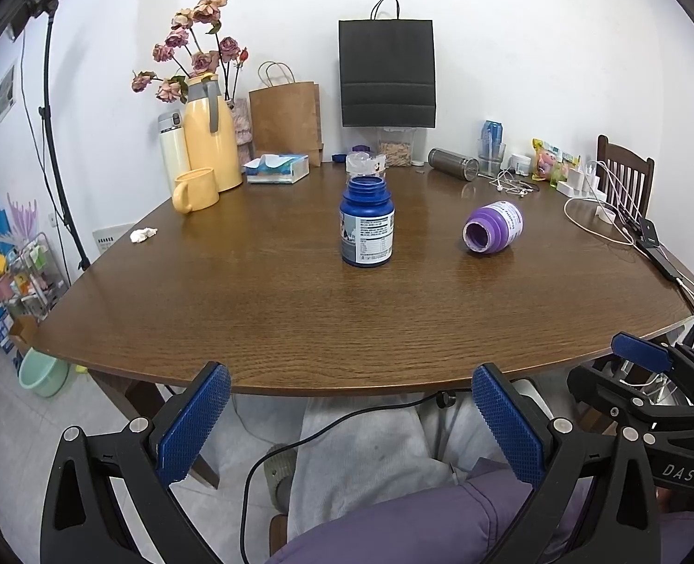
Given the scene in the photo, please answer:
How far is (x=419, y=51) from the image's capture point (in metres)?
0.544

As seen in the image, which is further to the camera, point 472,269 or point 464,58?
point 464,58

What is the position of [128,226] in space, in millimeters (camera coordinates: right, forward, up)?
(-948, 960, 243)

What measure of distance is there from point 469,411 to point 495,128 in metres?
0.818

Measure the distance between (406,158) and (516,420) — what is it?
31.56 inches

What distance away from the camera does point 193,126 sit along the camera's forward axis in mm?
520

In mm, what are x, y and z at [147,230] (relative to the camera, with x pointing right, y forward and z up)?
(-385, 449, 99)

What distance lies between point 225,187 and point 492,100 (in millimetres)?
844

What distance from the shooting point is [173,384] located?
211 mm

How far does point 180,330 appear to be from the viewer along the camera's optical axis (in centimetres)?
25.6

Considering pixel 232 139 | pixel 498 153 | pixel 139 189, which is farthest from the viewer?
pixel 139 189

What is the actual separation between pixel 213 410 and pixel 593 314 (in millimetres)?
380

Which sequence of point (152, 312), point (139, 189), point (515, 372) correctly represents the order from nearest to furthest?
point (515, 372) < point (152, 312) < point (139, 189)

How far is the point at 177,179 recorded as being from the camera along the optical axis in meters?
0.527

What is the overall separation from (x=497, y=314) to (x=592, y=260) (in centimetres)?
28.0

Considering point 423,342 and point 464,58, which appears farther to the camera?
point 464,58

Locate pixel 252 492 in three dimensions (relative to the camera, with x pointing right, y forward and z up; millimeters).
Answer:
(-304, 695, -670)

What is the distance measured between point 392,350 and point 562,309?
0.700 feet

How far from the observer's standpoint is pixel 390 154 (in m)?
0.747

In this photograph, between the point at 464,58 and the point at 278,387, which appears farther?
the point at 464,58

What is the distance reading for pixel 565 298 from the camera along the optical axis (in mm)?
276

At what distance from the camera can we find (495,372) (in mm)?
94

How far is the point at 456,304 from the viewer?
10.95 inches
